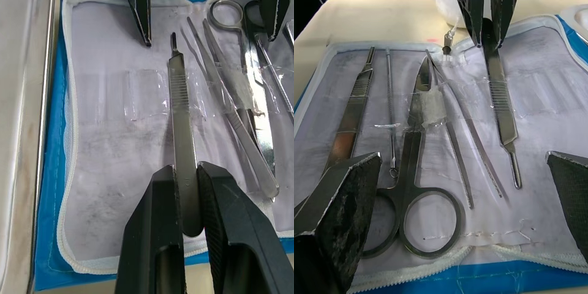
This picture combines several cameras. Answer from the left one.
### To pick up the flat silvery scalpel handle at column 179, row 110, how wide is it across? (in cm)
1.0

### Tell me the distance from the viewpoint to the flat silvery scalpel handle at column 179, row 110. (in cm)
13.3

